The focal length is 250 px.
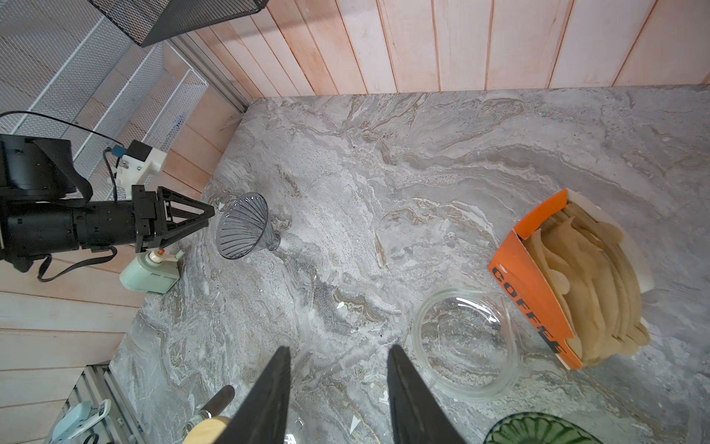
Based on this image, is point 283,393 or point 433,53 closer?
point 283,393

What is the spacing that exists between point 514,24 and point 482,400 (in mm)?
410

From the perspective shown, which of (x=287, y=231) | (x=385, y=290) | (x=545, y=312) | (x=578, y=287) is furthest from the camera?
(x=287, y=231)

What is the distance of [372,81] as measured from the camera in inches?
18.76

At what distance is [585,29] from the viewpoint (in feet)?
0.922

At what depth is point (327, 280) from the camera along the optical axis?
39.2 centimetres

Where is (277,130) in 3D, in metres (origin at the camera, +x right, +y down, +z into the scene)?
(-0.146, -0.195, 0.598)

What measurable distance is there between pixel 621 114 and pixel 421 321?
336mm

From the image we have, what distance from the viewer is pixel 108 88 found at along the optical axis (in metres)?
0.507

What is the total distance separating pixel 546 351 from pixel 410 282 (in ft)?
0.487

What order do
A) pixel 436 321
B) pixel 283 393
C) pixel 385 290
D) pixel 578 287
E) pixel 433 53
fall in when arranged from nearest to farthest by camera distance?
pixel 283 393 < pixel 578 287 < pixel 436 321 < pixel 385 290 < pixel 433 53

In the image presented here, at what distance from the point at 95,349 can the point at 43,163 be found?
1.834 feet

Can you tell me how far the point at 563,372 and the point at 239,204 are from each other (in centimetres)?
46.5

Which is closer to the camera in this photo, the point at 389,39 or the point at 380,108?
the point at 389,39

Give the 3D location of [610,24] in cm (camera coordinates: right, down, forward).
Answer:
(29.6, -19.6, 27.0)

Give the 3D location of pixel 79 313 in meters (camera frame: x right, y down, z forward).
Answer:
(-0.589, 0.206, 0.563)

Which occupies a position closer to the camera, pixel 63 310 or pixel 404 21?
pixel 404 21

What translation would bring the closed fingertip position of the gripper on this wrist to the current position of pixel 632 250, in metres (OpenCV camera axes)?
(0.220, -0.028, 0.090)

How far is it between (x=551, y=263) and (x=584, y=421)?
0.157 metres

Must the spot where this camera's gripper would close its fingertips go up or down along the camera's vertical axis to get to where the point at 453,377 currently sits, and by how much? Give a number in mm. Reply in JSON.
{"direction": "down", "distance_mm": 117}

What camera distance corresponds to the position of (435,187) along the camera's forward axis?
1.208 feet

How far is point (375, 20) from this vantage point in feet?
1.233

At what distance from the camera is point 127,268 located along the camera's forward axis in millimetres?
500

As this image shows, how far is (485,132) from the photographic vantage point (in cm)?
36.5

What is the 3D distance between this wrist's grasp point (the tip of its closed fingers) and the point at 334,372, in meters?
0.282

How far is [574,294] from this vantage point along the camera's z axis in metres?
0.186

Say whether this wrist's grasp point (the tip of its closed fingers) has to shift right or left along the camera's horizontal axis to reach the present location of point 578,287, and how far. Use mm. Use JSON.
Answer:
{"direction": "right", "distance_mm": 180}
